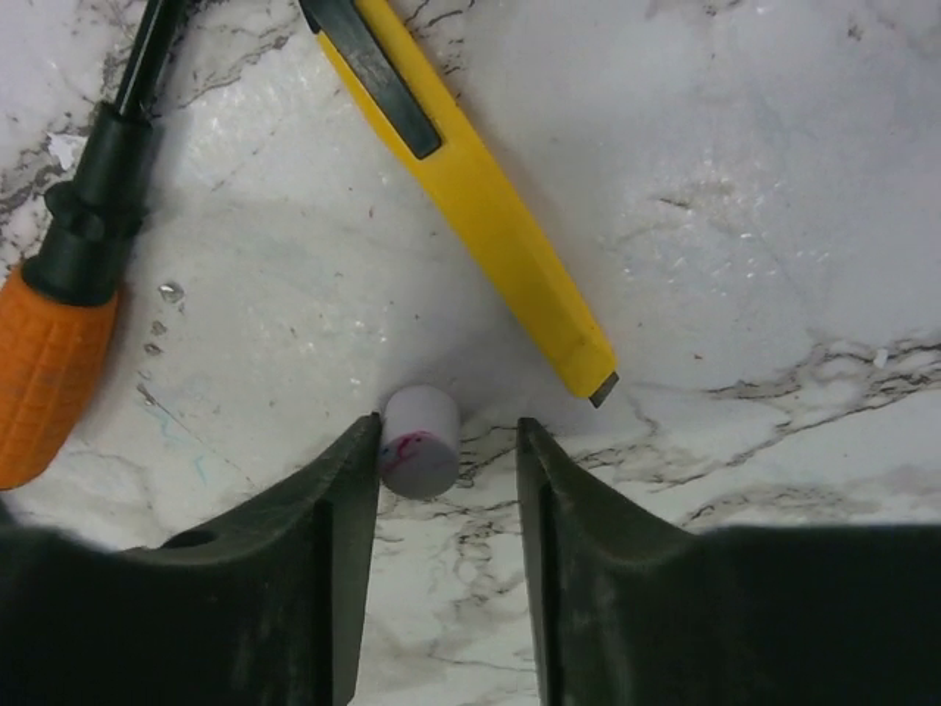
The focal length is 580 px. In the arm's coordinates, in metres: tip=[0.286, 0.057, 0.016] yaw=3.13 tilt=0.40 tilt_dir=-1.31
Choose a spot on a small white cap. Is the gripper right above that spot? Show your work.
Small white cap: pixel (419, 452)
Spot straight below the gripper: (452, 432)
Gap right in the image ~ -0.005 m
Gap up in the image ~ 0.004 m
Image right, in the arm's axes = (cos(yaw), sin(yaw)) = (cos(3.13), sin(3.13)) = (-1.000, 0.012)
Image up, in the arm's axes = (-sin(yaw), cos(yaw)) = (-0.012, -1.000)
Move = gap right * image right + gap up * image up = -0.005 * (-1.000, 0.012) + 0.004 * (-0.012, -1.000) = (0.005, -0.004) m
Target = tip + move = (0.286, 0.057) + (0.005, -0.004) = (0.291, 0.053) m
Length of the move = sqrt(0.005**2 + (-0.004)**2) = 0.006 m
Lined up (within 0.02 m)? 0.006 < 0.02, so yes
